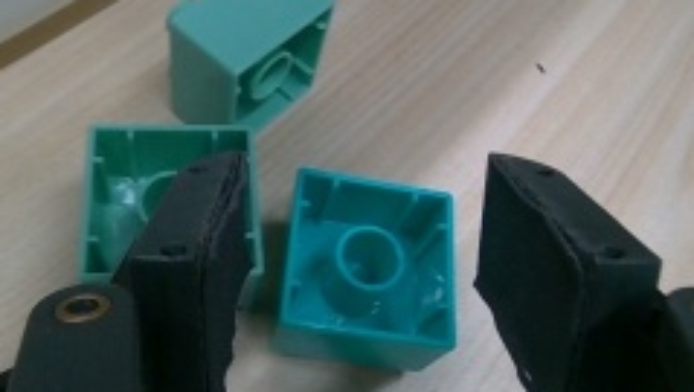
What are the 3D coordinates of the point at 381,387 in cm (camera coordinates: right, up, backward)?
(0.7, -3.9, -12.9)

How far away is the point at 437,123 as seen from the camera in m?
0.165

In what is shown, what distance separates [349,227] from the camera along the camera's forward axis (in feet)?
0.431

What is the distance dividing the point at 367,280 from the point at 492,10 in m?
0.104

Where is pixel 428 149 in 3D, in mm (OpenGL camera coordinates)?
(20, 12, -160)

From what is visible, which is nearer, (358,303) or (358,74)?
(358,303)

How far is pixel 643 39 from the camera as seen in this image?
0.654 ft

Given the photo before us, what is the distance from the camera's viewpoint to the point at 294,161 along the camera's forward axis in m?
0.150

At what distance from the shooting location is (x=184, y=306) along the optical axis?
7.3cm

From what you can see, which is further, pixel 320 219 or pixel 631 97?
pixel 631 97

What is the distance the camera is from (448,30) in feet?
0.598

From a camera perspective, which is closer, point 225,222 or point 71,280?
point 225,222

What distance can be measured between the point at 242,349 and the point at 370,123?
0.065 metres

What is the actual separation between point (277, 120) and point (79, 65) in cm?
5.0

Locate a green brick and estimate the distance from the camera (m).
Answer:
[120, 181], 0.124 m

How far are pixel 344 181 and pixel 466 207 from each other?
44 mm

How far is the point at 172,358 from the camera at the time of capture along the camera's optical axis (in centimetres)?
7.5

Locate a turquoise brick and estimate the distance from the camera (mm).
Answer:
(367, 268), 127 mm

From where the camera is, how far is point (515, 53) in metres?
0.183
